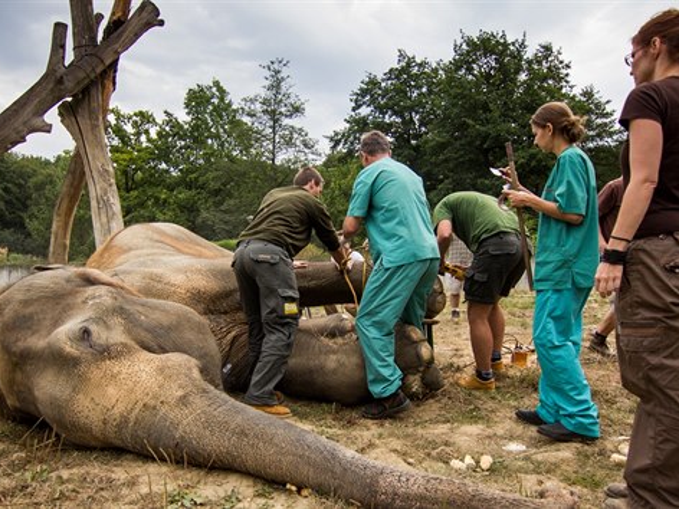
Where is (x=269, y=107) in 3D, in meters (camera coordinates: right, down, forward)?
(-3.46, -7.29, 33.49)

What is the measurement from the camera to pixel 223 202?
33128mm

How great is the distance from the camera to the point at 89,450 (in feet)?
10.9

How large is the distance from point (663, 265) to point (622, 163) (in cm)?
55

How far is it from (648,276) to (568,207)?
1.30 meters

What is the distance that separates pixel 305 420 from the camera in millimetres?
4405

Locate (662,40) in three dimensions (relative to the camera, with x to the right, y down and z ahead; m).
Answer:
(1.40, -0.93, 3.00)

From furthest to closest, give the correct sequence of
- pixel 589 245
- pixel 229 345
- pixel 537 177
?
pixel 537 177 > pixel 229 345 > pixel 589 245

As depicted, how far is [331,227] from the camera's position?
204 inches

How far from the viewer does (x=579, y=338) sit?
436 centimetres

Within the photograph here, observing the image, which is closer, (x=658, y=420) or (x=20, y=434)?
(x=658, y=420)

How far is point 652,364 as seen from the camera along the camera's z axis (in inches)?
112

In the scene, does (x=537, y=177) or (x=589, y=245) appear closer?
(x=589, y=245)

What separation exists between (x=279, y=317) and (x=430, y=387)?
4.28ft

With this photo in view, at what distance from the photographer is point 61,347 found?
3.23m

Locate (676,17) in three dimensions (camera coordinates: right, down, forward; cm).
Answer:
(144, -101, 295)

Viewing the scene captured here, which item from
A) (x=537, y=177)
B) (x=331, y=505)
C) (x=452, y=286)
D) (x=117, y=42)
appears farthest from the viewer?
(x=537, y=177)

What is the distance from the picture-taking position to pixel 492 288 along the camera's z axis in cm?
532

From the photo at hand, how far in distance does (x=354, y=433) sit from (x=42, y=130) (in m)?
5.43

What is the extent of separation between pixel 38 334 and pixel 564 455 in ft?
9.51

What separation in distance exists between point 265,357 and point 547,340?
1808mm

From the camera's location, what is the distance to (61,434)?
10.9 ft

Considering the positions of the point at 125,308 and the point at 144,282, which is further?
the point at 144,282
